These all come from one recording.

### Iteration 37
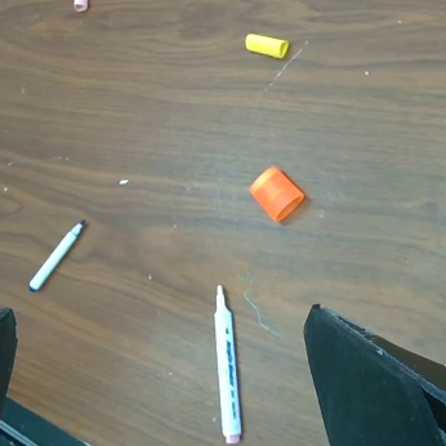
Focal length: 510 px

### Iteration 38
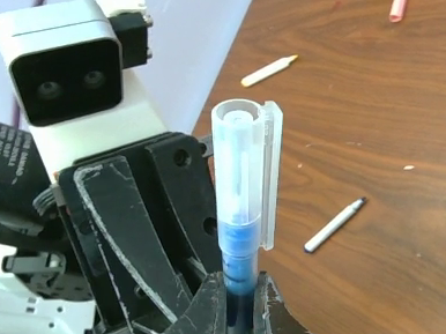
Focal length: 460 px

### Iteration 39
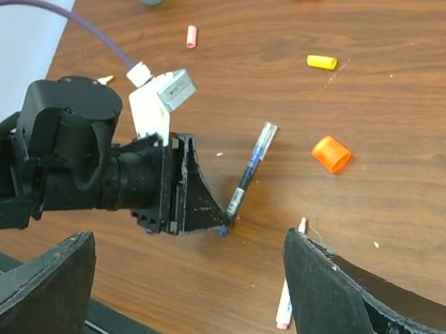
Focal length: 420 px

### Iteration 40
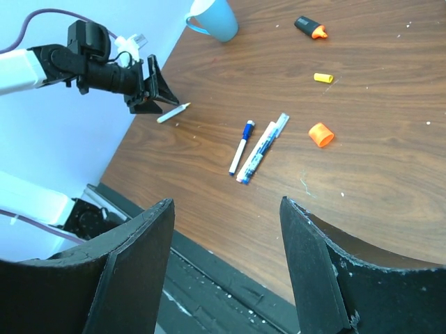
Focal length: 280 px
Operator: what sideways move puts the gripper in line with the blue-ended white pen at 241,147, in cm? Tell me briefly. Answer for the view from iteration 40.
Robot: Roughly 2.5 cm right for the blue-ended white pen at 241,147.
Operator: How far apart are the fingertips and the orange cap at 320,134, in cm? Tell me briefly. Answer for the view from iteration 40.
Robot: Approximately 31.0 cm.
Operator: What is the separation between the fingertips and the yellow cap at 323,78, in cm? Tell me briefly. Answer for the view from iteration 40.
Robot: Close to 39.6 cm.
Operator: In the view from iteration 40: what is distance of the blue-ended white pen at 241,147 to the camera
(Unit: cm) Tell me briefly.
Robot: Estimated at 50.8 cm.
